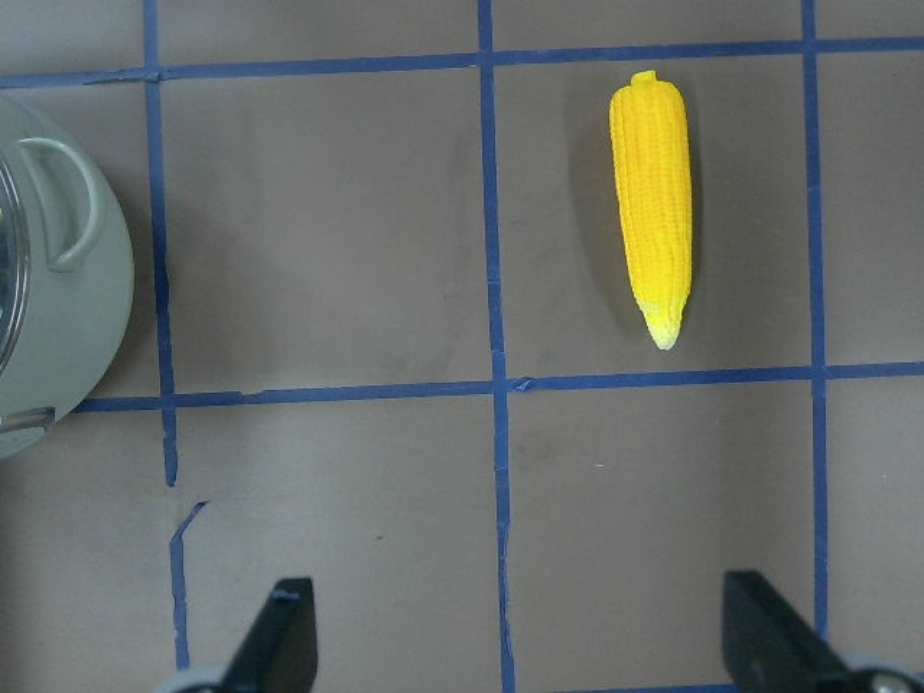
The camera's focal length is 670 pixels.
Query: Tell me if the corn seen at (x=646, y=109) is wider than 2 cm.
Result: Yes
